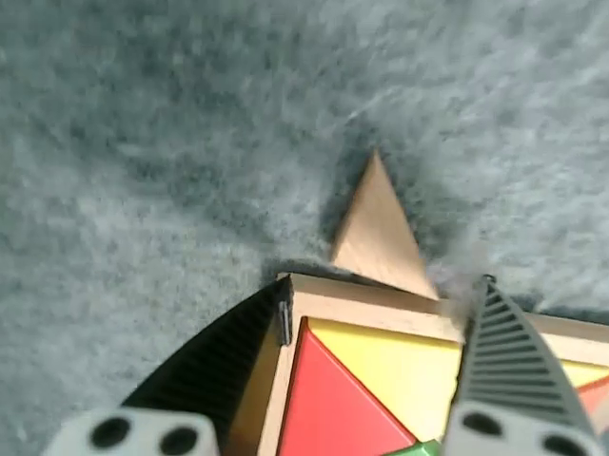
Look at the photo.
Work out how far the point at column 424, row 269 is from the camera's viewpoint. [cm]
Somewhere near 14.0cm.

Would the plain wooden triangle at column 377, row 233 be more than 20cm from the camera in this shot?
No

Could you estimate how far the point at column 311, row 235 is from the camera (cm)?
Its depth is about 13.6cm.

